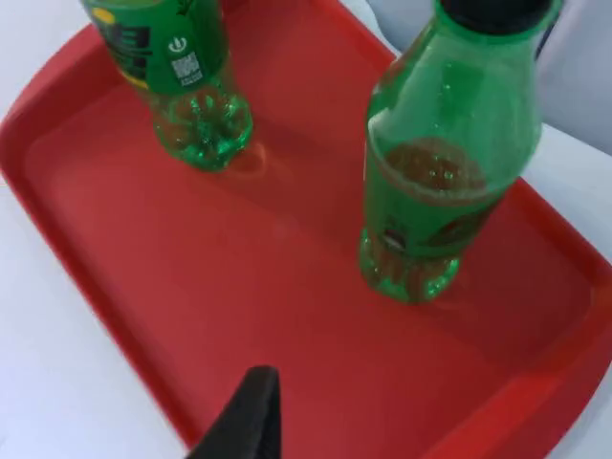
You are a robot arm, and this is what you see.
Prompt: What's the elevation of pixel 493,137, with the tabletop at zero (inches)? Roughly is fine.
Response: Its height is 7 in.

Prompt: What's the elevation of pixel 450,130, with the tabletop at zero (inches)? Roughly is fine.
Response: Its height is 7 in.

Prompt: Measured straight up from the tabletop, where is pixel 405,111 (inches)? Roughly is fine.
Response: Its height is 7 in.

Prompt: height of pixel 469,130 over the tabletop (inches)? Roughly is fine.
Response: Its height is 8 in.

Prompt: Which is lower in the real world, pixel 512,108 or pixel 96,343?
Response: It's pixel 96,343.

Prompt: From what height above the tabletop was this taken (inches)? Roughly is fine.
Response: It's 14 in up.

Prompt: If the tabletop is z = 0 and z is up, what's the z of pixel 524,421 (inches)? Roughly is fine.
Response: It's 1 in up.

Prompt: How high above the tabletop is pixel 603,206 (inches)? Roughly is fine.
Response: It's 0 in up.

